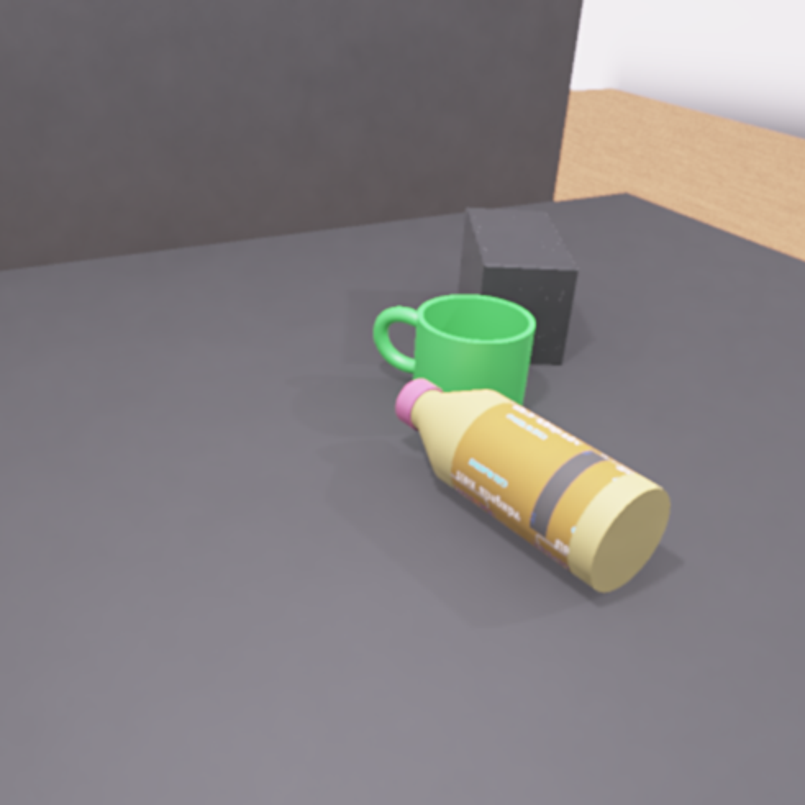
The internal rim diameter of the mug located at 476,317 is 7.2 centimetres.
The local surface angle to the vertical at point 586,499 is 50°.
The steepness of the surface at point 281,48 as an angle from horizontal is 90°.
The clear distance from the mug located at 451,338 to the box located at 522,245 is 2.5 centimetres.
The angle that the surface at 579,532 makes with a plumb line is 20°.
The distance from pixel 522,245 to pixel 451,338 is 16.0 centimetres.
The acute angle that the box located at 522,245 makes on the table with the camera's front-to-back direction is 4°.
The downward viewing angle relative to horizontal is 29°.
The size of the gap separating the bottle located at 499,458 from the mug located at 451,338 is 1.8 centimetres.
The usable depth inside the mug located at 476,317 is 6.0 centimetres.
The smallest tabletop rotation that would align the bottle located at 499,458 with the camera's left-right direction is 51°.
